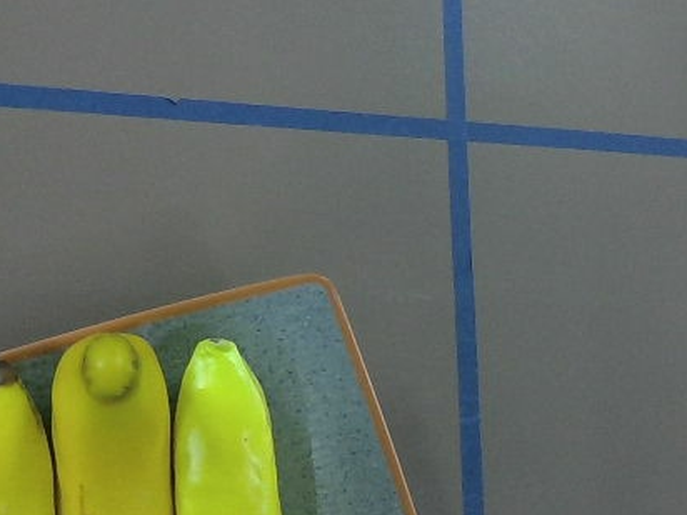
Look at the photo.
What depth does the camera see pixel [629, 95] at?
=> 40.6 centimeters
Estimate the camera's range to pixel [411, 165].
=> 36.7 centimeters
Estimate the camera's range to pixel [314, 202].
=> 35.1 centimeters
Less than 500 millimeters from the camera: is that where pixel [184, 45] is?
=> Yes
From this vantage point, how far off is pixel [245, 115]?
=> 34.8 centimeters
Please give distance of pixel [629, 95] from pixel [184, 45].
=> 22.8 centimeters
